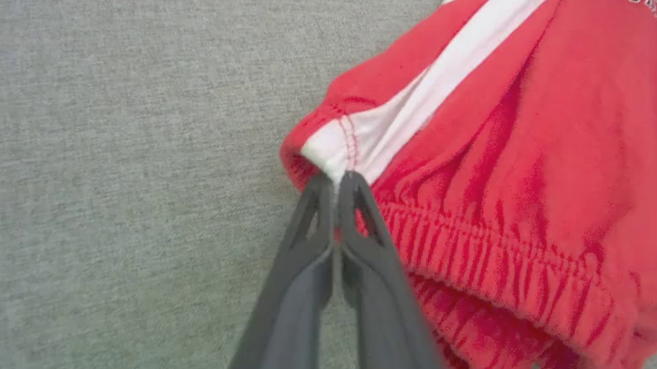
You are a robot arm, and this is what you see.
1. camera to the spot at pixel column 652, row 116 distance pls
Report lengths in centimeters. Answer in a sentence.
The spot at pixel column 652, row 116 is at a depth of 17.2 cm.
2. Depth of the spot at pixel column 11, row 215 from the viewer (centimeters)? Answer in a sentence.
The spot at pixel column 11, row 215 appears at a camera distance of 11.7 cm.
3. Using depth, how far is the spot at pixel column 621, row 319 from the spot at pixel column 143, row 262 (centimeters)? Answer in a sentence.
The straight-line distance between the spot at pixel column 621, row 319 and the spot at pixel column 143, row 262 is 13.6 cm.
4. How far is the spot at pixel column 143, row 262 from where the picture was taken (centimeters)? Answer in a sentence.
Looking through the camera, the spot at pixel column 143, row 262 is about 12.1 cm away.
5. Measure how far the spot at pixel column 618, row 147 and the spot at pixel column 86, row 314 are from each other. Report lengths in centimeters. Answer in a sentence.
Measured point to point, the spot at pixel column 618, row 147 and the spot at pixel column 86, row 314 are 18.9 cm apart.
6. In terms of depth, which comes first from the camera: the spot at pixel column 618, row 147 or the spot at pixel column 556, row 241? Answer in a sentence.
When the spot at pixel column 618, row 147 and the spot at pixel column 556, row 241 are compared by distance to the camera, the closer is the spot at pixel column 556, row 241.
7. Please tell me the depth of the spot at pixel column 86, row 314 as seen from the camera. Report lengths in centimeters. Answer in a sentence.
The spot at pixel column 86, row 314 sits 11.4 cm from the camera.
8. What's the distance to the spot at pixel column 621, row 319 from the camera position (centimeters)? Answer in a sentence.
Relative to the camera, the spot at pixel column 621, row 319 sits at a depth of 11.3 cm.
